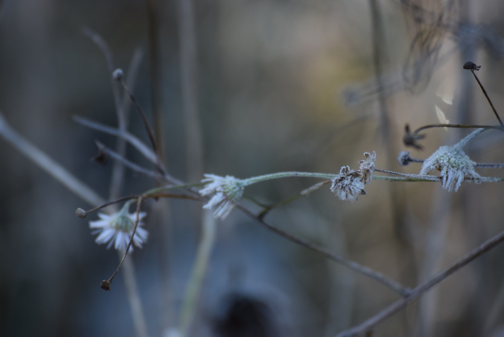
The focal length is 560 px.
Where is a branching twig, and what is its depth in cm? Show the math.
Position in the image: (332, 255)
Edges: (238, 206), (409, 293)
Apparent size = sqrt((409 - 238)^2 + (293 - 206)^2) = 192 px
Actual size: about 5.0 cm
Distance = focal length * actual size / apparent size = 560 * 5.0 / 192 = 14.6 cm
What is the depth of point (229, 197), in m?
0.128
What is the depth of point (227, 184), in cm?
12.8
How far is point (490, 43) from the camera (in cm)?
19.5
